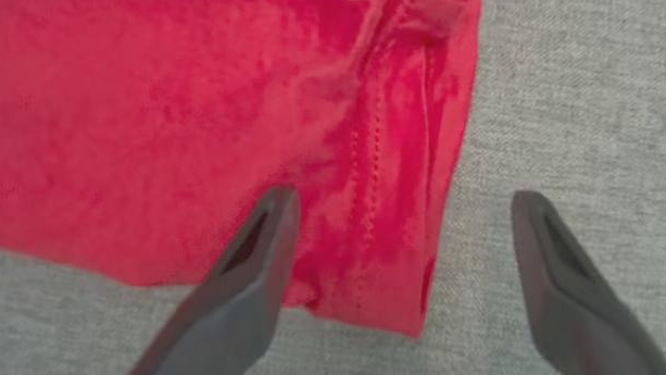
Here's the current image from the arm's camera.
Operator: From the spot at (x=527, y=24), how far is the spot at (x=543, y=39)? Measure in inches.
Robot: Around 0.2 inches.
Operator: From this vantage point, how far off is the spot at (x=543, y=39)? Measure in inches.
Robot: The spot at (x=543, y=39) sits about 4.8 inches away.
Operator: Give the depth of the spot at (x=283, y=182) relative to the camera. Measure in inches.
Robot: Around 4.8 inches.
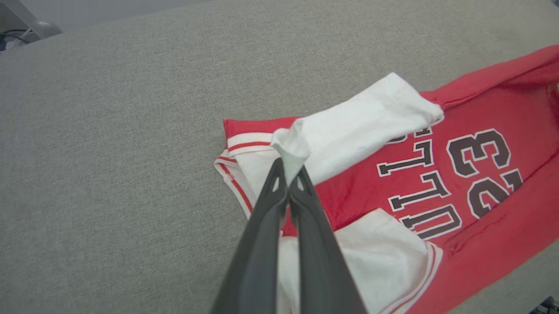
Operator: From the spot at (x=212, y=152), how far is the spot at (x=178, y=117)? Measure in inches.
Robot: Around 2.1 inches.
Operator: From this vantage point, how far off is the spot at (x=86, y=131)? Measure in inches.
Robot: The spot at (x=86, y=131) sits about 8.0 inches away.
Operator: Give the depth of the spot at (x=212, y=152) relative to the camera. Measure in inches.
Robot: Around 7.9 inches.
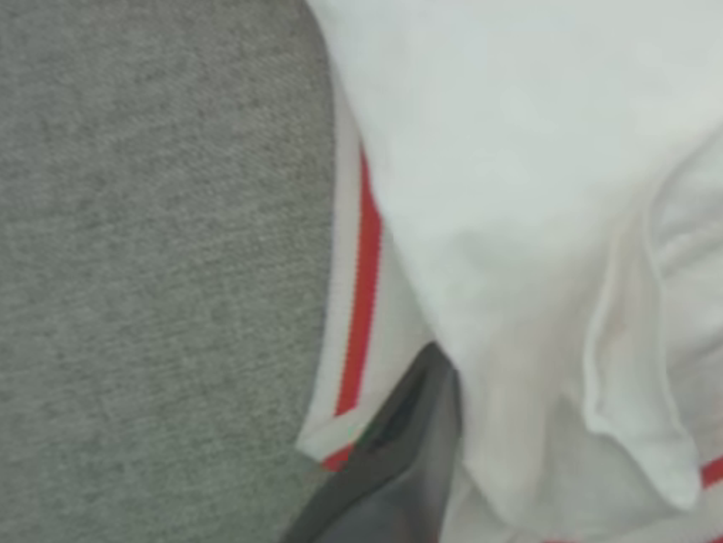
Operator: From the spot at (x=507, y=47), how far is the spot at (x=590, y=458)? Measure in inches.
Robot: Around 2.5 inches.
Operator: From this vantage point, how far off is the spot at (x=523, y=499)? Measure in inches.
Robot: The spot at (x=523, y=499) sits about 3.7 inches away.
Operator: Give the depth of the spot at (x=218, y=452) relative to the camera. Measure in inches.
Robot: Around 4.9 inches.
